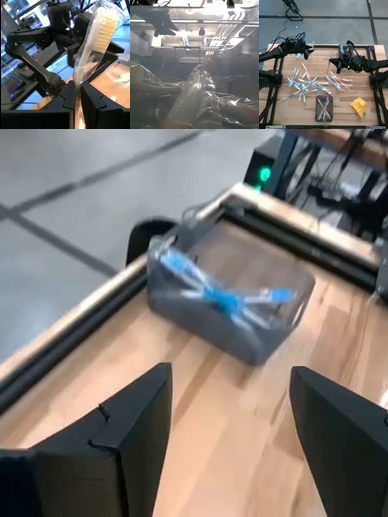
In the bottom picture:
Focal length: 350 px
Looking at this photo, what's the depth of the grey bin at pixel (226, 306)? 0.452 m
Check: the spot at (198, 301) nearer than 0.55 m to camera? Yes
